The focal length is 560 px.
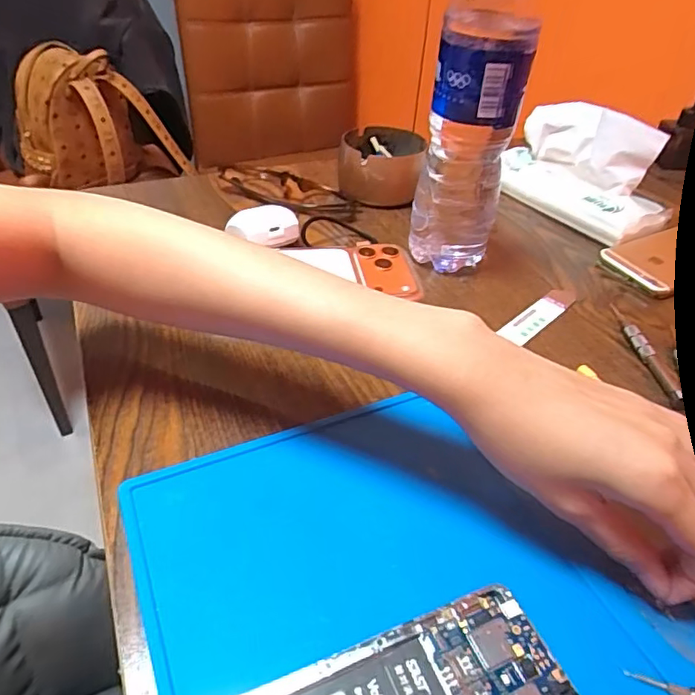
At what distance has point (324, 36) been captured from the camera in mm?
1320

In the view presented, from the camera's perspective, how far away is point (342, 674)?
22.0cm

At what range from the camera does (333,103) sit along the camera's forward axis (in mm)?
1382

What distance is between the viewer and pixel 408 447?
12.44 inches

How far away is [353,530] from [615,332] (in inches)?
10.23

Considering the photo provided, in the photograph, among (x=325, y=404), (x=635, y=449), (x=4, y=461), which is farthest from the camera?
(x=4, y=461)

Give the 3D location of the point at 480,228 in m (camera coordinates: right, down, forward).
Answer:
(0.107, -0.095, 0.448)

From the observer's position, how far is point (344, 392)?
13.64 inches

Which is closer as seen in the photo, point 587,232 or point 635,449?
point 635,449

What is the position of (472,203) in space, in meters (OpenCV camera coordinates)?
(0.095, -0.110, 0.427)

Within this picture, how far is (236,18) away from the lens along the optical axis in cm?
122.1

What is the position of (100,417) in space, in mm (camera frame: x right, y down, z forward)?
(-143, 40, 322)

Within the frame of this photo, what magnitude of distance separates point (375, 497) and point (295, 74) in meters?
1.285

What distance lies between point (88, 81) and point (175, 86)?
1.134 feet

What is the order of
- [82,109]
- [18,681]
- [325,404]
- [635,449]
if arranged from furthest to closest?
[82,109]
[18,681]
[325,404]
[635,449]

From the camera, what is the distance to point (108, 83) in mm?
1063

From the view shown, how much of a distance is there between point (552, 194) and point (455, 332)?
368 millimetres

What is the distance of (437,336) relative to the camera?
0.249 meters

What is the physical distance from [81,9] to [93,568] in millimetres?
1189

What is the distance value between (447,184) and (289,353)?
178mm

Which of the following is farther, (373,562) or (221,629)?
(373,562)

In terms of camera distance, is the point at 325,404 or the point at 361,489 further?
the point at 325,404

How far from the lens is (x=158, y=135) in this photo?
114.9cm
